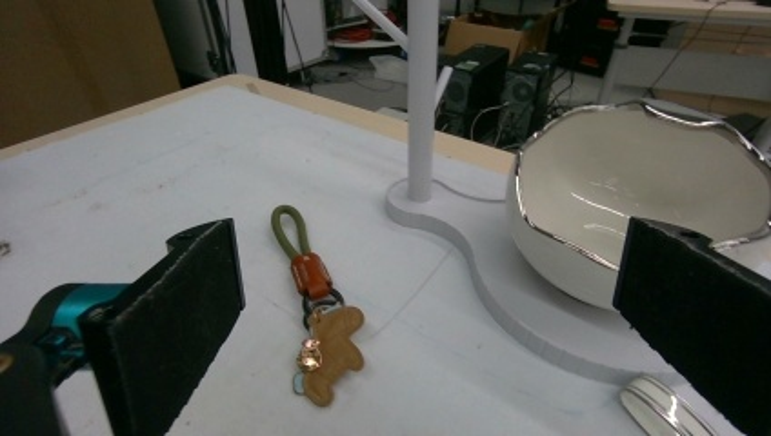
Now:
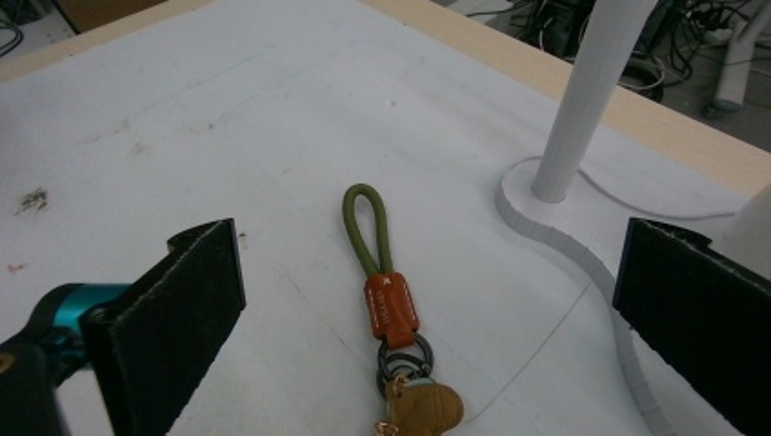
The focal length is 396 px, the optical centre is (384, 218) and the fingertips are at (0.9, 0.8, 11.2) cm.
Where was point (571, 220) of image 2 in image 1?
[437, 210]
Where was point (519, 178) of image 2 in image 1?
[399, 191]
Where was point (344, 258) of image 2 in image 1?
[274, 255]
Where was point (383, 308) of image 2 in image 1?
[304, 273]
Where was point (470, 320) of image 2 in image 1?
[370, 278]
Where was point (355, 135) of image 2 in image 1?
[279, 181]
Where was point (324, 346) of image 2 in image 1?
[260, 308]
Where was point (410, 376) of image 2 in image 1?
[326, 309]
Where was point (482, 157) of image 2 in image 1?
[375, 185]
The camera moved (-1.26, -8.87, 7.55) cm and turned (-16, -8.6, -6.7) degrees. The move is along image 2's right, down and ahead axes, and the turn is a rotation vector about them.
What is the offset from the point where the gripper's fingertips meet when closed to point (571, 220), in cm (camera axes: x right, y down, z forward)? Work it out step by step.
Match in image 1: (437, 210)
Lens distortion: small
Corrected for the turn = (437, 210) rotated by (16, 8.6, 6.7) degrees = (511, 104)
Parallax in y = 104 - 220 = -116 px
Pixels from centre = 104 - 218 = -114 px
Depth = (focal length * move down - pixels from centre * move ahead) / parallax = (396 * (-8.87) - (-114) * 7.55) / (-116) = (-3512.52 - (-860.7)) / (-116) = -2651.82 / (-116) = 22.9 cm
Right of the camera = (x - centre x) * depth / focal length = (571 - 384) * 22.9 / 396 = 10.8 cm
Down from the camera = (y - centre y) * depth / focal length = (220 - 218) * 22.9 / 396 = 0.1 cm
From the fingertips = (right, down, depth) - fingertips = (10.8, 0.1, 22.9) - (0.9, 0.8, 11.2) = (9.9, -0.7, 11.7) cm
Would closing now pinch that exact spot? no
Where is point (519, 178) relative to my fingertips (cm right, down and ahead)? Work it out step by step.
Match in image 1: (399, 191)
Lens distortion: small
Corrected for the turn = (399, 191) rotated by (16, 8.6, 6.7) degrees = (473, 79)
Parallax in y = 79 - 178 = -99 px
Pixels from centre = 79 - 218 = -139 px
Depth = (focal length * move down - pixels from centre * move ahead) / parallax = (396 * (-8.87) - (-139) * 7.55) / (-99) = (-3512.52 - (-1049.45)) / (-99) = -2463.07 / (-99) = 24.9 cm
Right of the camera = (x - centre x) * depth / focal length = (519 - 384) * 24.9 / 396 = 8.5 cm
Down from the camera = (y - centre y) * depth / focal length = (178 - 218) * 24.9 / 396 = -2.5 cm
From the fingertips = (right, down, depth) - fingertips = (8.5, -2.5, 24.9) - (0.9, 0.8, 11.2) = (7.6, -3.3, 13.7) cm
Would closing now pinch that exact spot? no
